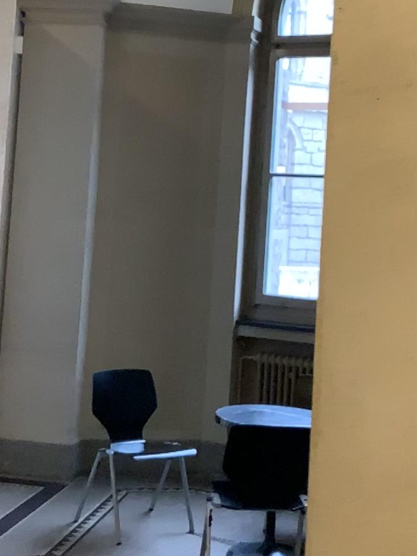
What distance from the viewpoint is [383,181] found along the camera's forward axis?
2.58 m

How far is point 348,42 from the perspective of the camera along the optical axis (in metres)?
2.64

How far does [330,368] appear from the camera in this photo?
8.78ft

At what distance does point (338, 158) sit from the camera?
8.70 feet

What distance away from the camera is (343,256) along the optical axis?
265 cm
